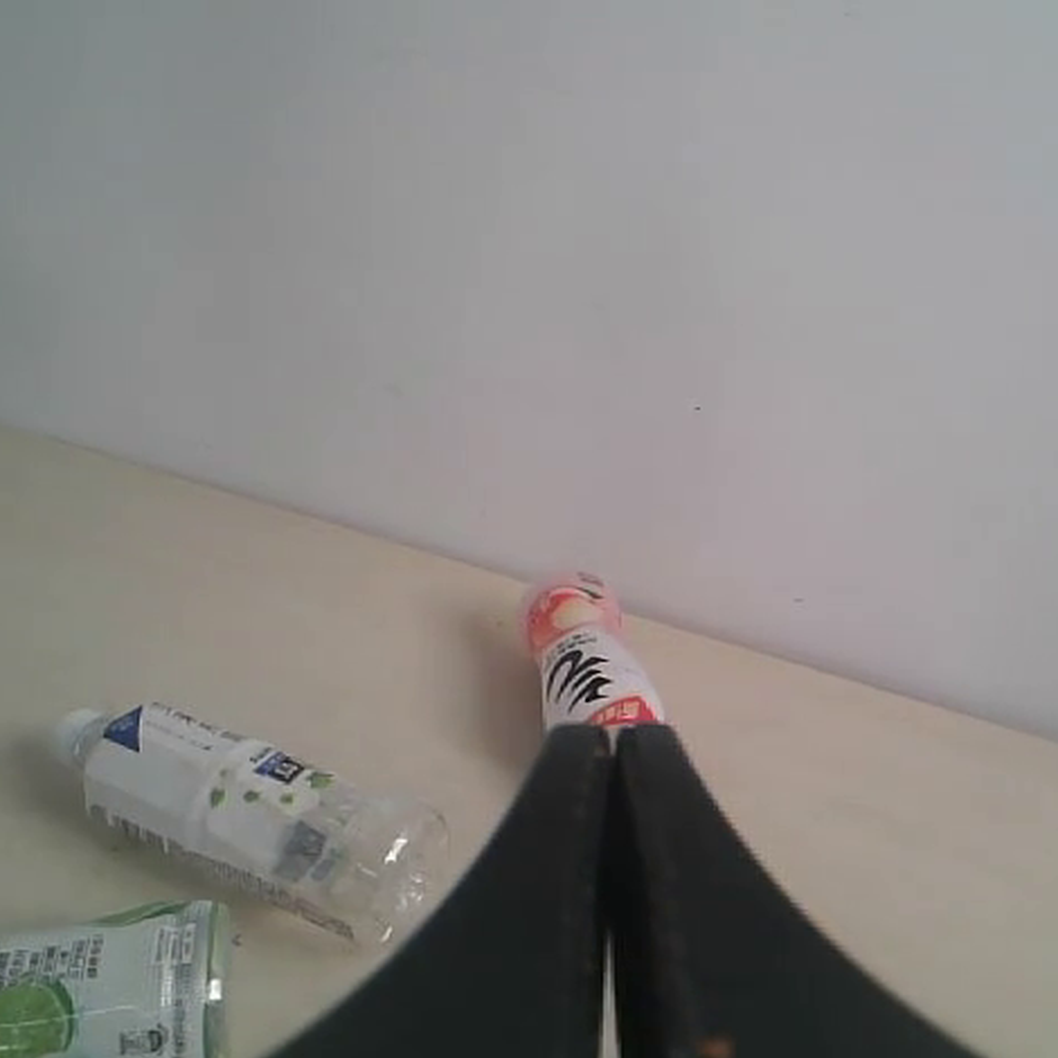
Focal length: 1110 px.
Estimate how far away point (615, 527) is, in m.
0.798
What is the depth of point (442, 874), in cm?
54.2
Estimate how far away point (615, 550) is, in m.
0.806
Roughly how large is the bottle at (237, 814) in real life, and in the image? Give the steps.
Physical size ~ 19.6 cm
Edges: (51, 743), (428, 887)
Apparent size = sqrt((428 - 51)**2 + (887 - 743)**2) = 404 px
